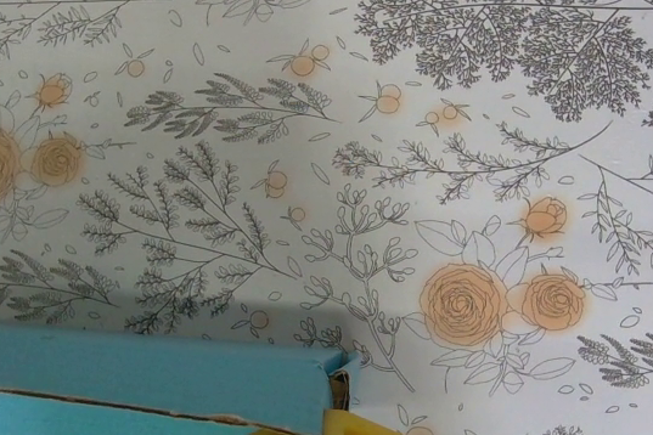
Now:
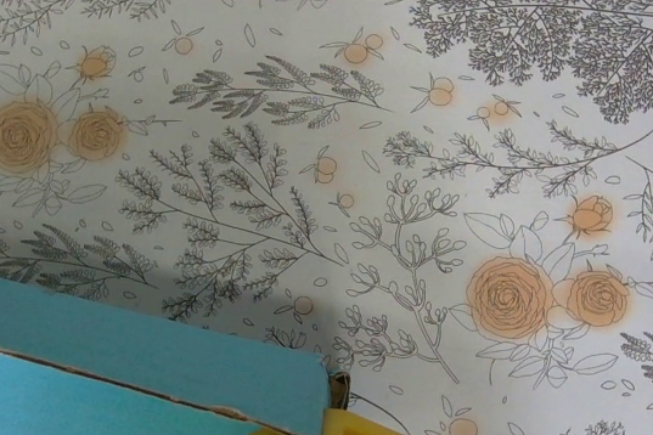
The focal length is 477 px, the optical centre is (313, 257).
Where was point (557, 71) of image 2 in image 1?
[506, 71]
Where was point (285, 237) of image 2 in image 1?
[239, 253]
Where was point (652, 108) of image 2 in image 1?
[605, 104]
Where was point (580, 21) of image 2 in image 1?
[529, 18]
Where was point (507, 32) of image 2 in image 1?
[454, 34]
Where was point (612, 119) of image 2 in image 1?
[564, 118]
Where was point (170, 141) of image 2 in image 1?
[126, 164]
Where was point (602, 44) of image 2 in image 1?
[552, 40]
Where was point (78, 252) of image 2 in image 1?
[44, 275]
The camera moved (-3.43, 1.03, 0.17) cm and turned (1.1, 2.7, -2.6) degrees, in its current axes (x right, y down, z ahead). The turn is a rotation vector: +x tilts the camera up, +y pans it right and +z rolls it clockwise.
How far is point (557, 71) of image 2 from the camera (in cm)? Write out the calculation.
In image 1: (506, 71)
Lens distortion: small
Corrected for the turn = (506, 71) rotated by (-1.1, -2.7, 2.6) degrees = (487, 93)
Disparity in x = 487 − 557 = -70 px
Pixels from centre = 487 − 313 = 174 px
Depth = (focal length × move right − pixels from centre × move ahead) ÷ disparity = (477 × (-3.43) − 174 × 0.17) ÷ (-70) = (-1636.11 − 29.58) ÷ (-70) = -1665.69 ÷ (-70) = 23.8 cm
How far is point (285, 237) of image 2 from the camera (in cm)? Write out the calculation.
In image 1: (239, 253)
Lens distortion: small
Corrected for the turn = (239, 253) rotated by (-1.1, -2.7, 2.6) degrees = (216, 258)
Disparity in x = 216 − 285 = -69 px
Pixels from centre = 216 − 313 = -97 px
Depth = (focal length × move right − pixels from centre × move ahead) ÷ disparity = (477 × (-3.43) − (-97) × 0.17) ÷ (-69) = (-1636.11 − (-16.49)) ÷ (-69) = -1619.62 ÷ (-69) = 23.5 cm
